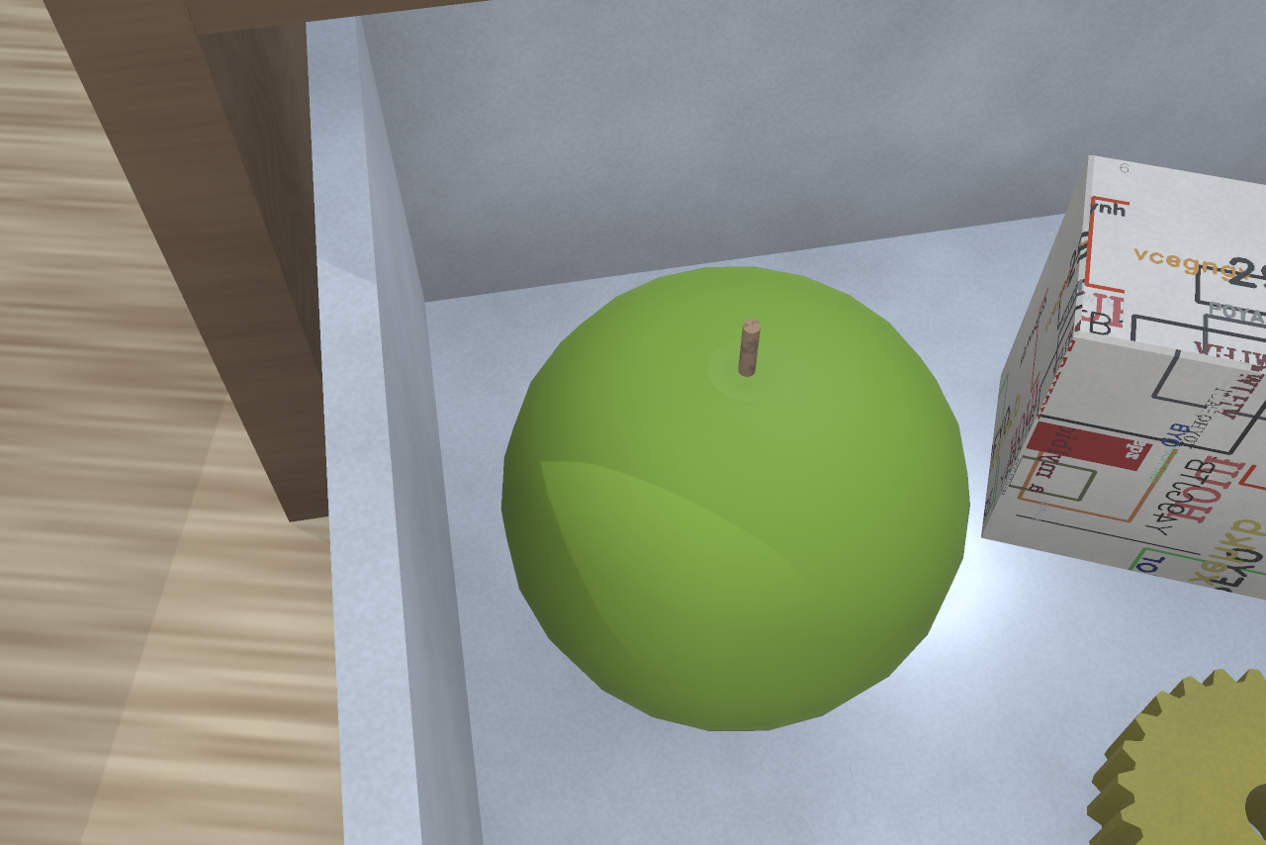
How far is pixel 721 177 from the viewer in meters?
0.266

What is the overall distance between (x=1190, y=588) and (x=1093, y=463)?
0.043 meters

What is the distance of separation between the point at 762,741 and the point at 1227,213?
0.392 ft

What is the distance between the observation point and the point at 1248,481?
21.1 cm

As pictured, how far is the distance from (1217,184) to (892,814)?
12.0 cm

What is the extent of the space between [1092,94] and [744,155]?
0.246 feet

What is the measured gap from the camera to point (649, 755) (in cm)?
22.3

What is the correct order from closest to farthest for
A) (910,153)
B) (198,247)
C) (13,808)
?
1. (198,247)
2. (13,808)
3. (910,153)

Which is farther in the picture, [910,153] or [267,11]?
[910,153]

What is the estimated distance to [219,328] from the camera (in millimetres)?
218

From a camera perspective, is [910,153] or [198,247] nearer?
[198,247]

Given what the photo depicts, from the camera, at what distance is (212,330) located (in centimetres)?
21.9

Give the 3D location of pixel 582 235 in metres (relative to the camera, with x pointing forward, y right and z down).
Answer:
(0.273, -0.011, -0.041)

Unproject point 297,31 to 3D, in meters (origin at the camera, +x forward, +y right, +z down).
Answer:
(0.277, -0.074, -0.086)

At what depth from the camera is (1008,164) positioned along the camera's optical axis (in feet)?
0.913

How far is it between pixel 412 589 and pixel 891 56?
14.9cm

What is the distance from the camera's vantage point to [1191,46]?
259 millimetres

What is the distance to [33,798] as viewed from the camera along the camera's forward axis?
241 mm

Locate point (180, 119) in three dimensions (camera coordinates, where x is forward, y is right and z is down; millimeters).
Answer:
(180, -65, -44)

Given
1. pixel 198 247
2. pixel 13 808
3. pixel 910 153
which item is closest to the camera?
pixel 198 247

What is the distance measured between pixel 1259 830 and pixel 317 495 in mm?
190

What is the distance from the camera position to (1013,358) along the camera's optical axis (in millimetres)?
255

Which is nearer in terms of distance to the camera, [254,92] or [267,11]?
[267,11]
